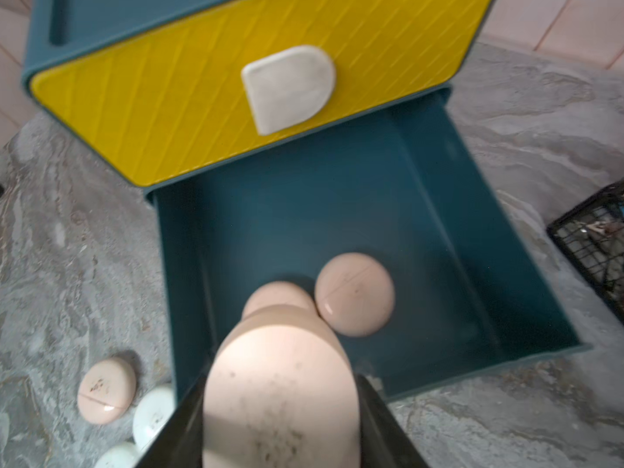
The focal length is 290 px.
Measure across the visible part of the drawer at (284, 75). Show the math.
Real span ≈ 18.5 cm
Opposite edges: (25, 75), (451, 75)
Span in pixels = 451 − 25 = 426 px
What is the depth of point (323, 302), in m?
0.179
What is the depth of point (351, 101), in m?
0.149
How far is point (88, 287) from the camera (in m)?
0.321
